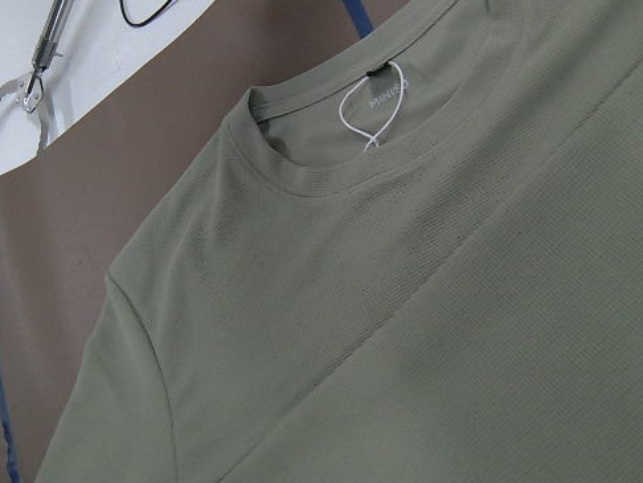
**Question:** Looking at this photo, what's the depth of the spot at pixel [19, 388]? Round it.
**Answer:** 49 centimeters

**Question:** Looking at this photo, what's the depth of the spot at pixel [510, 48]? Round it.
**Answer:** 34 centimeters

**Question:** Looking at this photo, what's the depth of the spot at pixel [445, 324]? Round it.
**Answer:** 33 centimeters

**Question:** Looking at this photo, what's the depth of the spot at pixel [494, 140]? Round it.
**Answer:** 33 centimeters

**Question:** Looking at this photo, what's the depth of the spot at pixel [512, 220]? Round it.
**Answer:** 32 centimeters

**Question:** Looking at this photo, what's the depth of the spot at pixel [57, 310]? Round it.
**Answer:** 48 centimeters

